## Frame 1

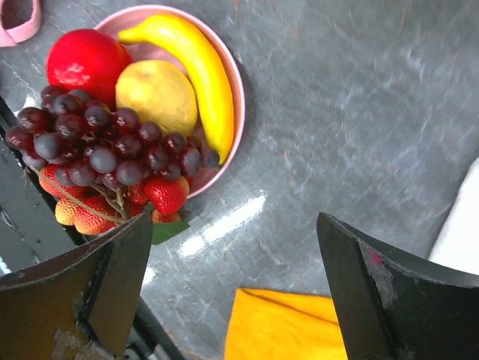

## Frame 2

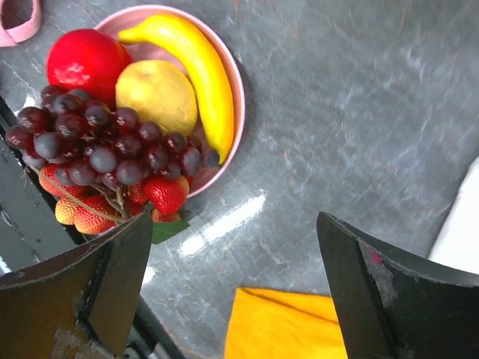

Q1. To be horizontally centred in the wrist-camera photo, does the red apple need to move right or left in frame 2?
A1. Right.

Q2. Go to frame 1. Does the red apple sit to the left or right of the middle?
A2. Left.

